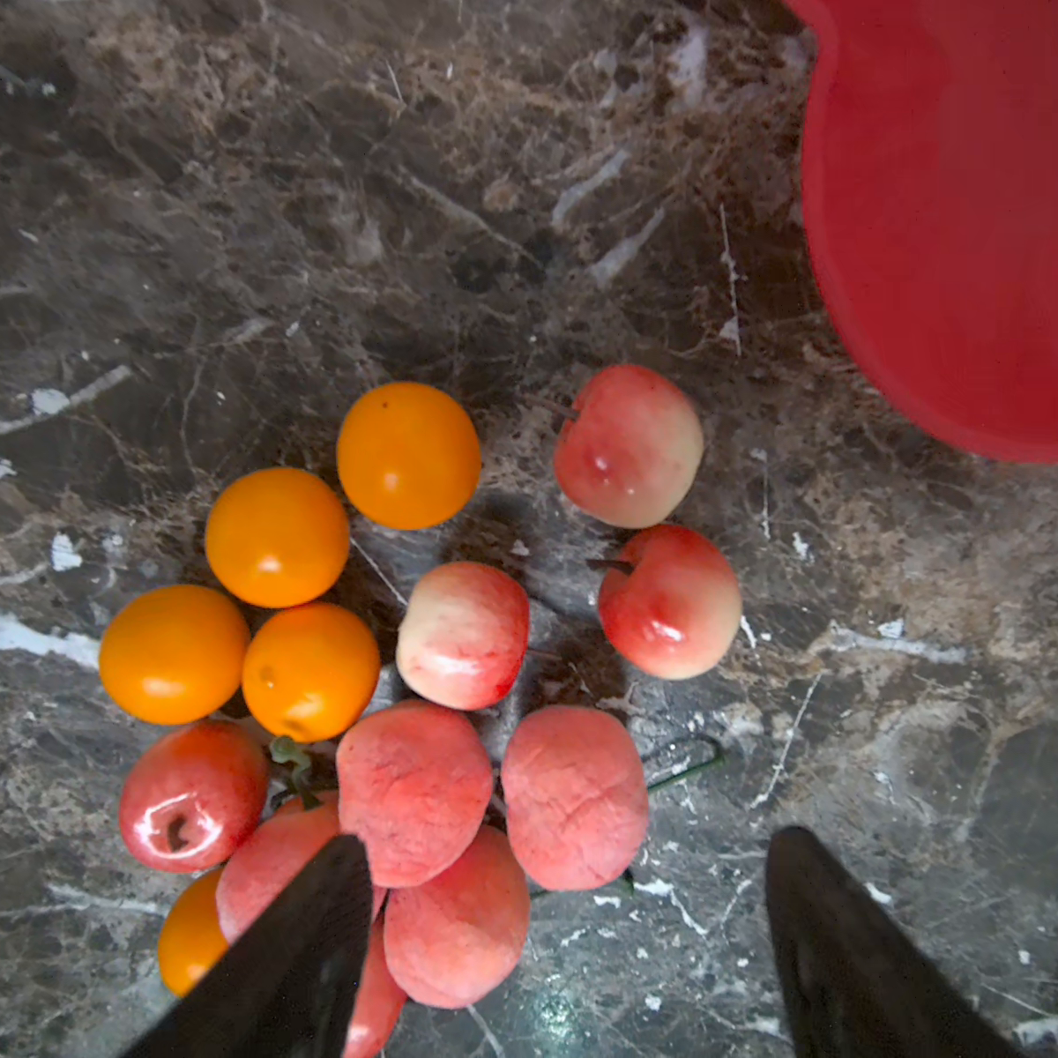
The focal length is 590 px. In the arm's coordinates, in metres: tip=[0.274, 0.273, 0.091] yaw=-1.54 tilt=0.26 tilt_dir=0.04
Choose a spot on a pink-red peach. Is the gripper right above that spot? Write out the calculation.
Pink-red peach: at (575, 787)
Where the gripper would land: (574, 652)
Error right in the picture ~ 0.001 m
Error up in the picture ~ -0.015 m
Picture right, in the arm's axes = (cos(yaw), sin(yaw)) = (cos(-1.54), sin(-1.54)) = (0.031, -1.000)
Picture up, in the arm's axes = (-sin(yaw), cos(yaw)) = (1.000, 0.031)
Move = error right * picture right + error up * picture up = 0.001 * (0.031, -1.000) + (-0.015) * (1.000, 0.031) = (-0.015, -0.001) m
Target = tip + move = (0.274, 0.273) + (-0.015, -0.001) = (0.259, 0.272) m
Distance to move = sqrt((-0.015)**2 + (-0.001)**2) = 0.015 m
Lined up (within 0.02 m)? 0.015 < 0.02, so yes
